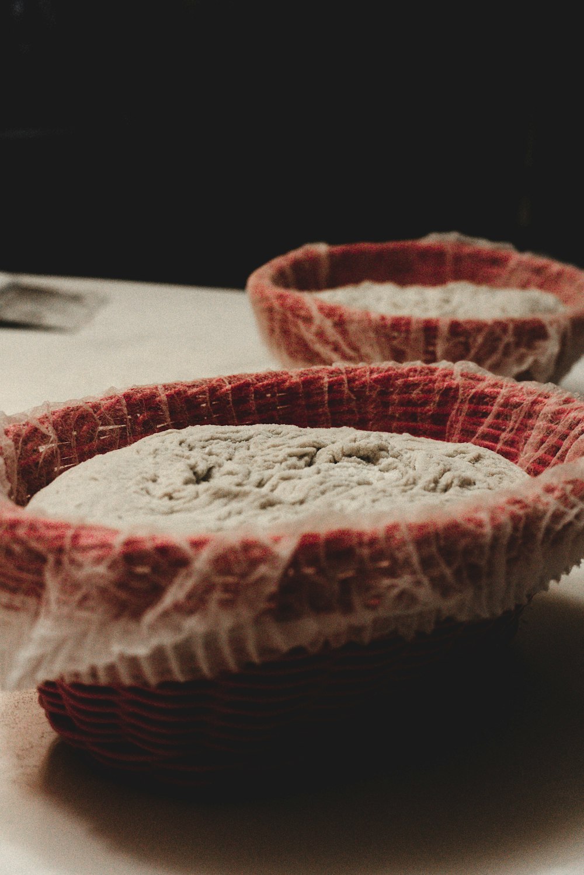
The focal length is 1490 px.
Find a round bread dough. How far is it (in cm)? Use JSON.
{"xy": [266, 477], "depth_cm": 56.8}
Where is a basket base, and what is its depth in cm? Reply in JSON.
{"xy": [277, 710], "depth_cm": 49.2}
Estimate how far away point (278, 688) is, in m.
0.486
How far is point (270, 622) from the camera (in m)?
0.466
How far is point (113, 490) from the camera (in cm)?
54.6
